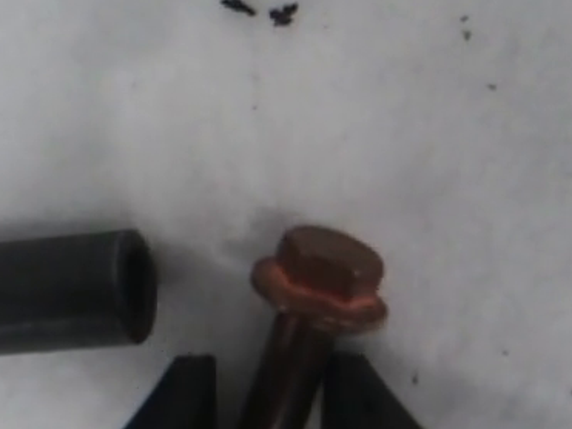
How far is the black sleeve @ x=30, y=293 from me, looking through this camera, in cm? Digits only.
10.6
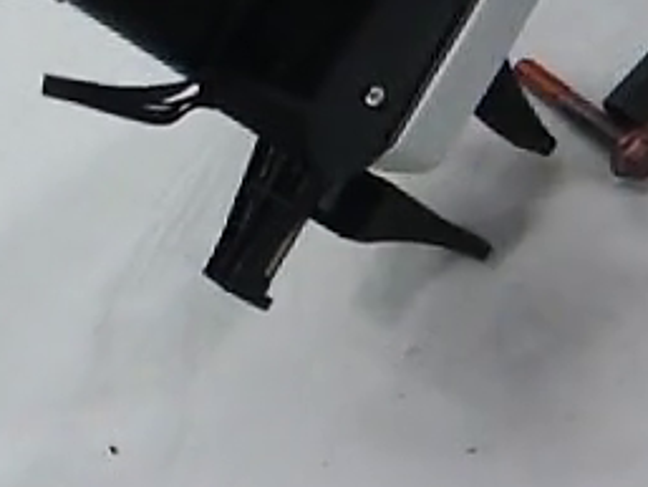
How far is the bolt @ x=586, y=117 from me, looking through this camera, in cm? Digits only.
46.7
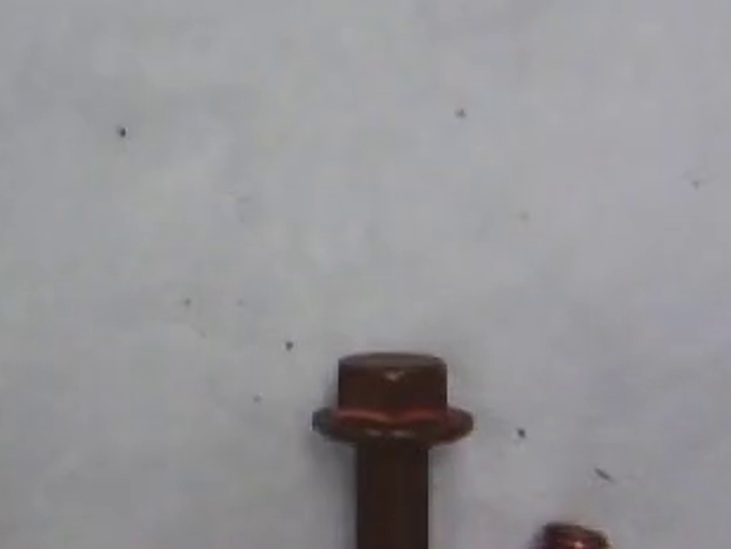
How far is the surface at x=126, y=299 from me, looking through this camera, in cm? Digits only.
16.1
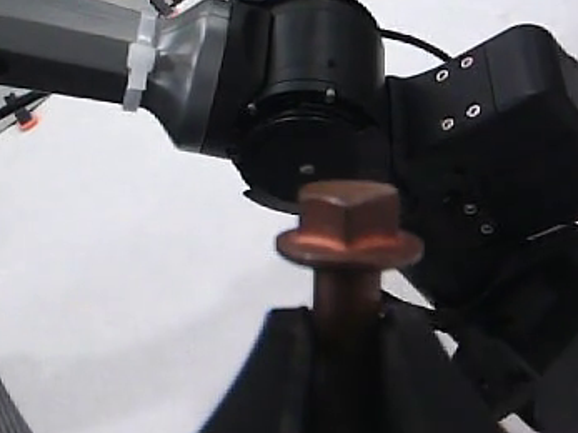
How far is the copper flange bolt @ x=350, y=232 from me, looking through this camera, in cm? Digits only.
10.3
